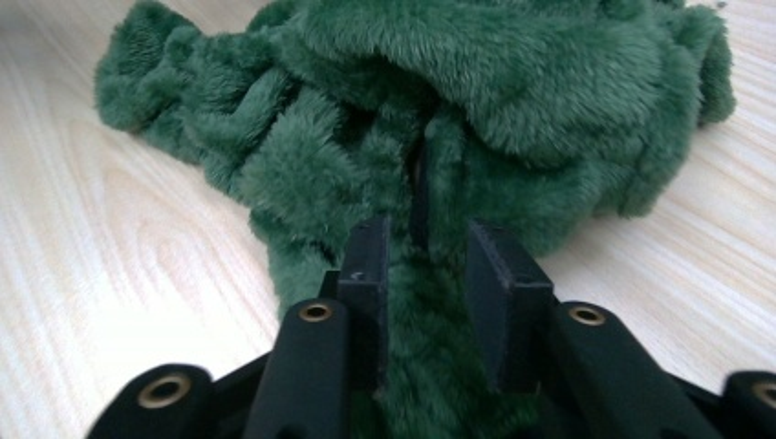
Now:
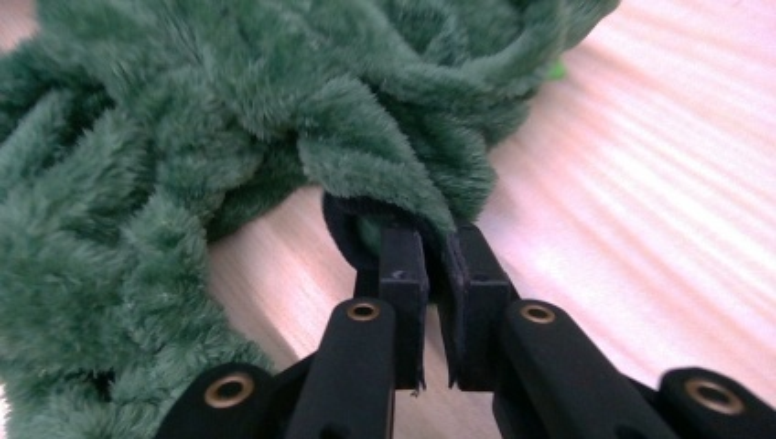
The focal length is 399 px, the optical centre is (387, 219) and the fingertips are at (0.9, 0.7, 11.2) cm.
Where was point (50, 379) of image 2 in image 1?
[300, 242]
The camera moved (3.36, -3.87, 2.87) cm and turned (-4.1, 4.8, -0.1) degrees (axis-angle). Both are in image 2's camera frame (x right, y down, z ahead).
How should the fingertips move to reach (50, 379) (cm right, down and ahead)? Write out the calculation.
Match in image 1: (300, 242)
Lens distortion: small
Corrected for the turn = (300, 242) rotated by (4.1, -4.8, 0.1) degrees = (264, 213)
Parallax in x = 264 - 50 = 214 px
Pixels from centre = 264 - 387 = -123 px
Depth = (focal length * move right - pixels from centre * move ahead) / parallax = (399 * 3.36 - (-123) * 2.87) / 214 = (1340.64 - (-353.01)) / 214 = 1693.65 / 214 = 7.9 cm
Right of the camera = (x - centre x) * depth / focal length = (50 - 387) * 7.9 / 399 = -6.7 cm
Down from the camera = (y - centre y) * depth / focal length = (379 - 219) * 7.9 / 399 = 3.2 cm
Offset = (right, down, depth) - fingertips = (-6.7, 3.2, 7.9) - (0.9, 0.7, 11.2) = (-7.6, 2.5, -3.3) cm
Is that point where the fingertips would close? no
